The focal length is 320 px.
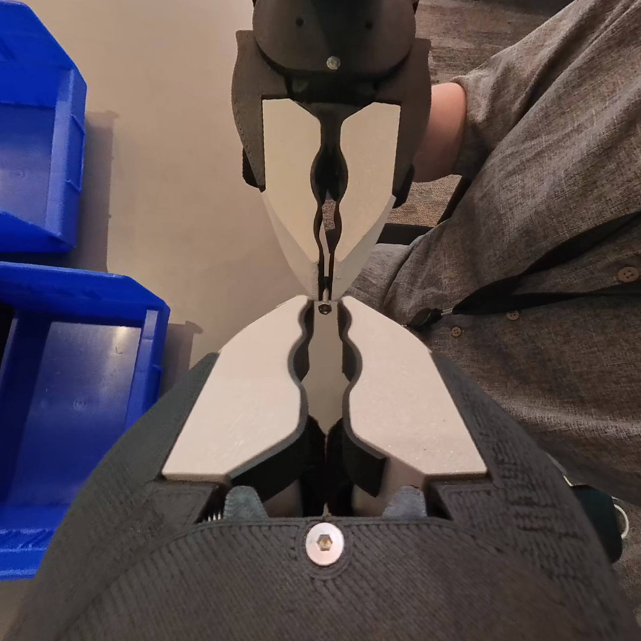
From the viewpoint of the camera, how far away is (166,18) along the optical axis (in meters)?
0.447

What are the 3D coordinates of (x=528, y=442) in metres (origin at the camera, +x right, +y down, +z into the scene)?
(0.045, 0.027, 0.067)

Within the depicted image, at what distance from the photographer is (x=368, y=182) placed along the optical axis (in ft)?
0.475

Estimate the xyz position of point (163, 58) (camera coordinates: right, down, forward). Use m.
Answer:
(-0.206, -0.344, 0.432)

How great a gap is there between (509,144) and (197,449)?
37.3 centimetres

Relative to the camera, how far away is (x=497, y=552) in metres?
0.047

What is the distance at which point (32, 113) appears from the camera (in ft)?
1.256

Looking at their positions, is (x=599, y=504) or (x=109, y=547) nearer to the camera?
(x=109, y=547)

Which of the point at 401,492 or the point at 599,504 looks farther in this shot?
the point at 599,504

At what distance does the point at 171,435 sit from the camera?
0.234 feet

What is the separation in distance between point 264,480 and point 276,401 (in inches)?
0.70

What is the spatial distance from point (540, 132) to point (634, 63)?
0.212 feet

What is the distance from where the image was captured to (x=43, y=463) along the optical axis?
30.9cm

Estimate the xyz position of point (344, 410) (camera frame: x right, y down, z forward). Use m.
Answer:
(0.006, 0.022, 0.076)

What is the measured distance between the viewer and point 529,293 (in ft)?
0.883

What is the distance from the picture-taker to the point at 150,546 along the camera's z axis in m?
0.053

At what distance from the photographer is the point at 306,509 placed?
0.337 m

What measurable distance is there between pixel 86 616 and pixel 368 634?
0.122ft

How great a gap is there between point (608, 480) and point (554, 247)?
17.6cm

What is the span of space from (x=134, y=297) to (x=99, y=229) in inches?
5.35
